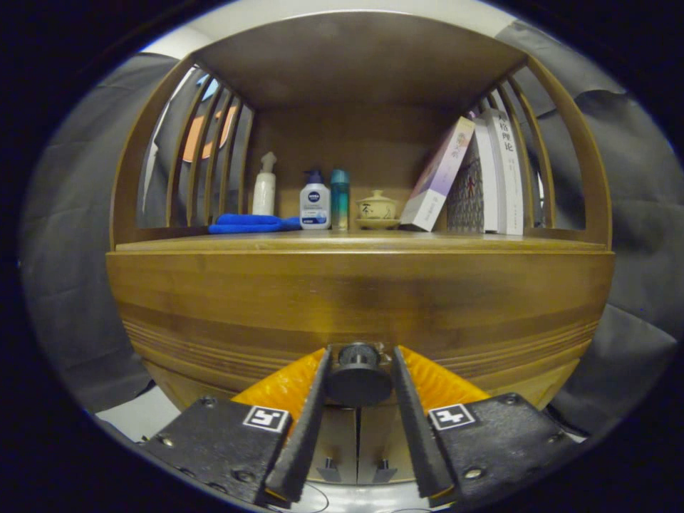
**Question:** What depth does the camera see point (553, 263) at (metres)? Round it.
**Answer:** 0.12 metres

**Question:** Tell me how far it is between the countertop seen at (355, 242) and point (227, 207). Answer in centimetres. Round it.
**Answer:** 39 centimetres

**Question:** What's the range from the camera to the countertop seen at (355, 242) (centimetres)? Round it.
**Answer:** 13 centimetres

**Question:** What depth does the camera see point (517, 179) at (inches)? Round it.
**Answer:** 11 inches

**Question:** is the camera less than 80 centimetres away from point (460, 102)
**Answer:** yes

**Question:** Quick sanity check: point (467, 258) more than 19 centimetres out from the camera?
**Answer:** no

